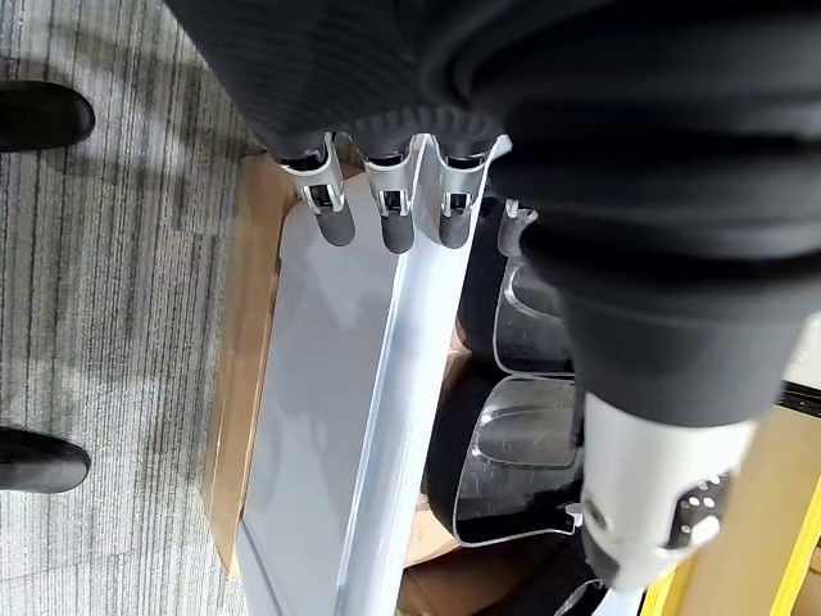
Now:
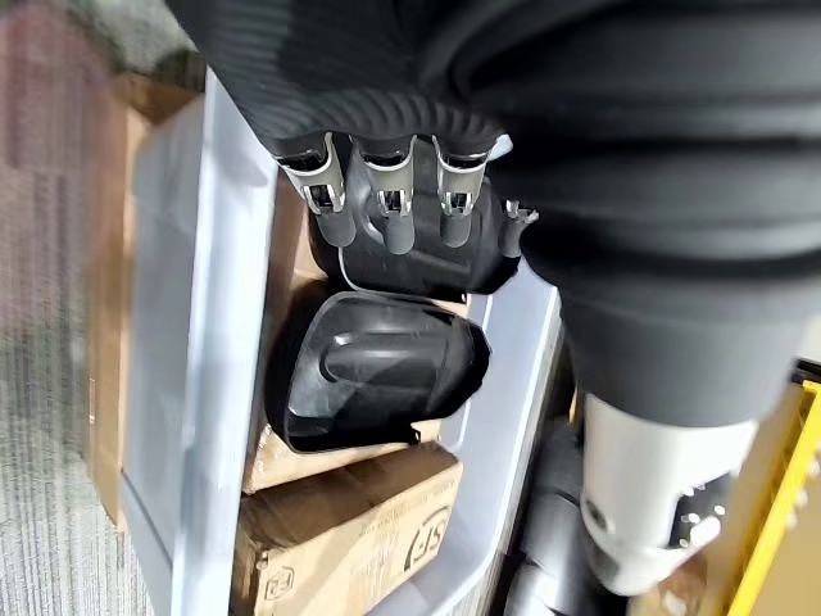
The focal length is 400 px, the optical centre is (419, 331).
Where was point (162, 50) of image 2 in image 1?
hidden
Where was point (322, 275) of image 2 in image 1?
[465, 351]
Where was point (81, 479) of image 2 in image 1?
[197, 514]
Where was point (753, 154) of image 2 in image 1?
on the gripper
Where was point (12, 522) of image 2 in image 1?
[133, 553]
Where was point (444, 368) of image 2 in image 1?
[575, 444]
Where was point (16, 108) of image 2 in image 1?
[182, 177]
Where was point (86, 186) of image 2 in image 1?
[233, 245]
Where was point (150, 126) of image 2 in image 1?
hidden
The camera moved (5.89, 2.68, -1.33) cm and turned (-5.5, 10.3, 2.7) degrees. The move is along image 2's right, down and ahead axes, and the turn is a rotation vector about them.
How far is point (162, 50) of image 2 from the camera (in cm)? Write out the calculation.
In image 1: hidden, so can't triangulate
Depth ~ 54.2 cm
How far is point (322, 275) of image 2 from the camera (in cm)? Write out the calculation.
In image 1: (465, 351)
Lens distortion: small
Corrected for the turn = (465, 351) rotated by (5.5, -10.3, -2.7) degrees = (393, 312)
Shift in x = 393 - 322 = 71 px
Pixels from centre = 393 - 419 = -26 px
Depth = (focal length * move right - pixels from centre * move ahead) / shift = (400 * 5.89 - (-26) * (-1.33)) / 71 = (2356 - 34.58) / 71 = 2321.42 / 71 = 32.7 cm
